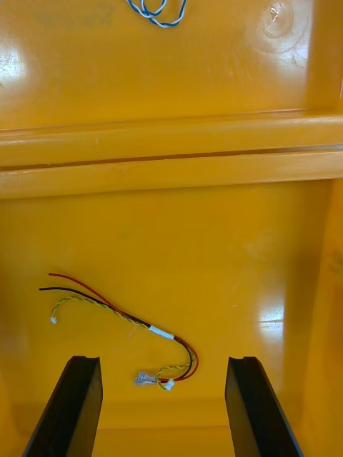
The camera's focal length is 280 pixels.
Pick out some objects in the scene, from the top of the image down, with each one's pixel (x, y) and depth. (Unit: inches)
blue white twisted wire: [151, 16]; 7.0 in
red black wire harness: [191, 367]; 10.8 in

